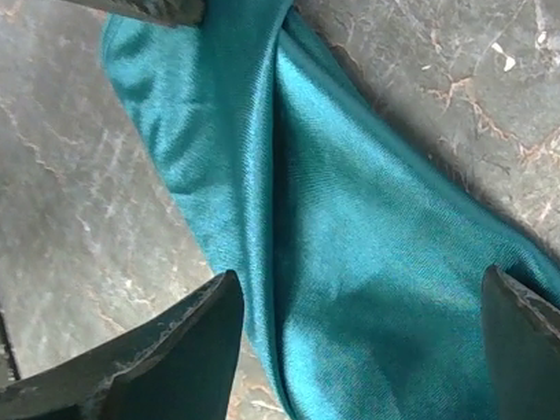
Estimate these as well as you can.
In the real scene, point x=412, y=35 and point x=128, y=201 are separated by 152 mm, point to point.
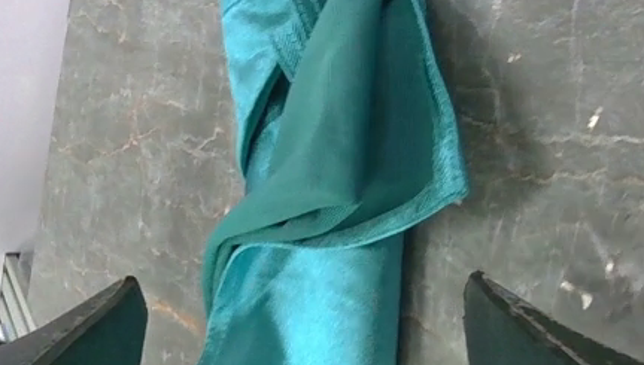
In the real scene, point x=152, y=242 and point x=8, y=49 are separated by 309 mm, point to point.
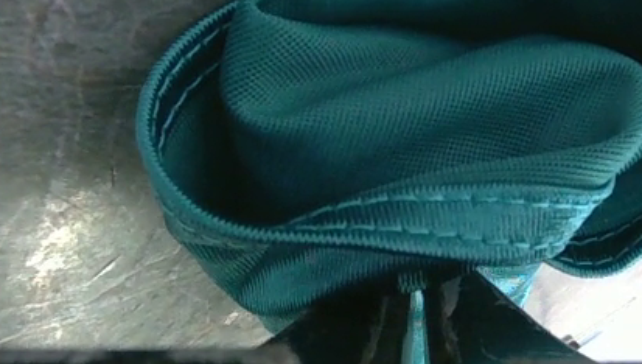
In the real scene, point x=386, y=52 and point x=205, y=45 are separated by 22 mm, point to point.
